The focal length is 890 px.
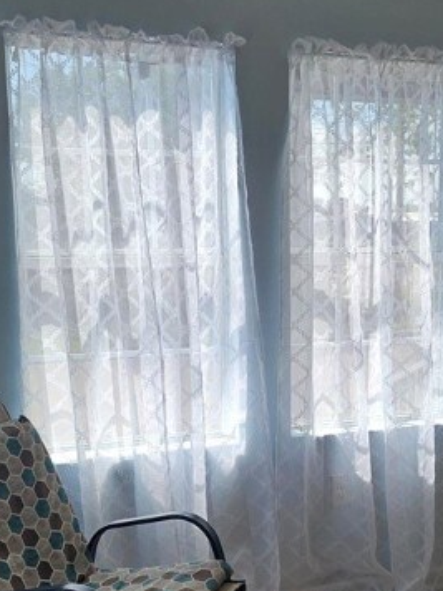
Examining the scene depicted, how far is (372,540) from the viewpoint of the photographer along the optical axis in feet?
10.9

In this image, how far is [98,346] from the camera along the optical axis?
117 inches

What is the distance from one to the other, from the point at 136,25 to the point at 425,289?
4.53ft

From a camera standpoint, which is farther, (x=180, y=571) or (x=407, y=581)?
(x=407, y=581)

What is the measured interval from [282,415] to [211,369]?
13.3 inches

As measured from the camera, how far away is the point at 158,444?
302cm

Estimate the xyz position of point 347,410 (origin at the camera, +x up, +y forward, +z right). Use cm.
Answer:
(-43, 327, 47)

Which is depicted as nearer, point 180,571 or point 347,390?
point 180,571

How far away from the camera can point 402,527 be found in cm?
334

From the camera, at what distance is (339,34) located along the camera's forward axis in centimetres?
326

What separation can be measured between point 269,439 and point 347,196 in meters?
0.92

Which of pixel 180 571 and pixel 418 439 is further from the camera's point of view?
pixel 418 439

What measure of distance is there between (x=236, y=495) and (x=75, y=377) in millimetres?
730

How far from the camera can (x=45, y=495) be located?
100 inches

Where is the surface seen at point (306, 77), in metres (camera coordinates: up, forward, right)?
(0.76, 3.18, 0.30)

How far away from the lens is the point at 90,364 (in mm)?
2956

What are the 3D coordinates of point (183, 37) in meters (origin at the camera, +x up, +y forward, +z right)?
(0.84, 3.05, -0.12)

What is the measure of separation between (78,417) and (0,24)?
1.24 m

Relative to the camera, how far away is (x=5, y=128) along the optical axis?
292cm

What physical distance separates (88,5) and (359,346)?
1.47 metres

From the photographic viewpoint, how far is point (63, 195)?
2.92m
